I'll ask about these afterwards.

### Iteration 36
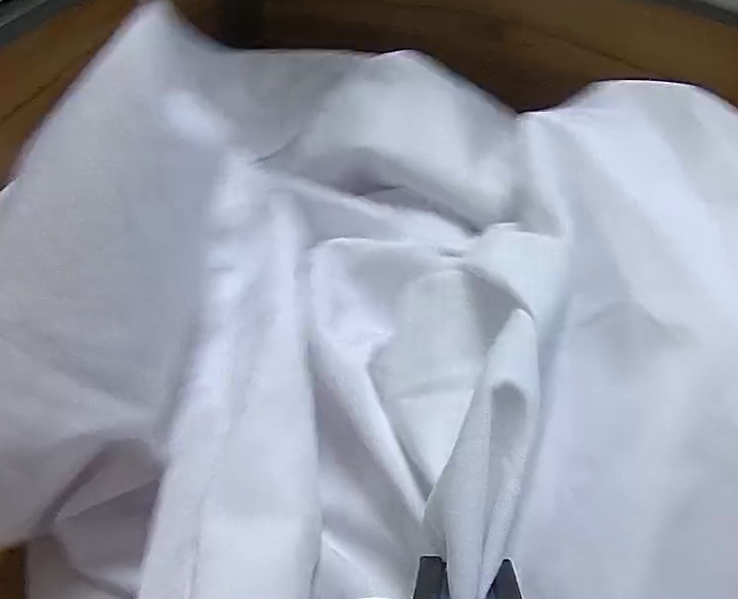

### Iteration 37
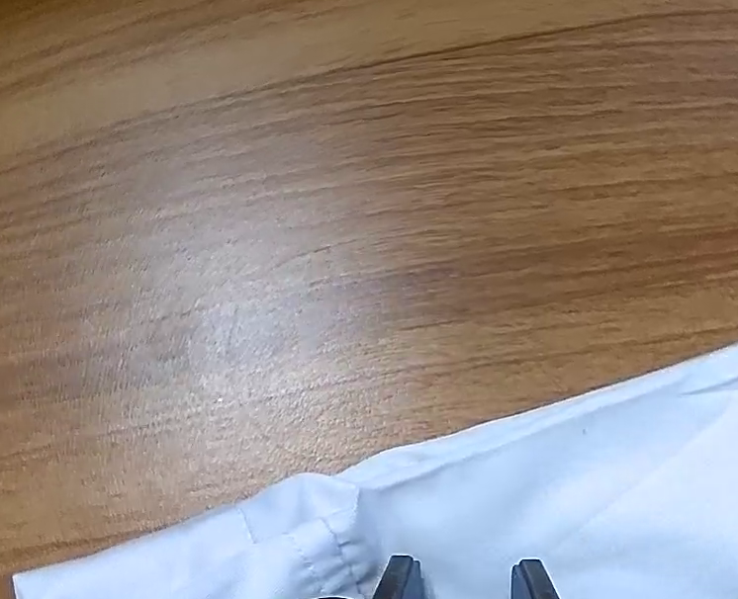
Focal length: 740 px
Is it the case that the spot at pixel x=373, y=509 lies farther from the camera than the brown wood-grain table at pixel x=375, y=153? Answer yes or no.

No.

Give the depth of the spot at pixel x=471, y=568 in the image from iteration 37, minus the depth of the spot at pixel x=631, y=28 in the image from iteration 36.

-19.8 cm.

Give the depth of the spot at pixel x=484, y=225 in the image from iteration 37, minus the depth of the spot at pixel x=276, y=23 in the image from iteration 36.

-23.3 cm.

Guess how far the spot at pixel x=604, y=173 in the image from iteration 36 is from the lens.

Approximately 21.8 cm.

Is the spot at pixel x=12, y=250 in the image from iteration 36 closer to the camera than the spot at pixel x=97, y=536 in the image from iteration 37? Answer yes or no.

No.

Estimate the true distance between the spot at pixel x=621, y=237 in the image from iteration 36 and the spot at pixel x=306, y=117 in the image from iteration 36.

Approximately 17.6 cm.

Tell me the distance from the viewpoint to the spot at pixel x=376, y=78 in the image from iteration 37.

Approximately 20.7 cm.

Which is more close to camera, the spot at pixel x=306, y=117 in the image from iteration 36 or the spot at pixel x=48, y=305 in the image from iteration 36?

The spot at pixel x=48, y=305 in the image from iteration 36.

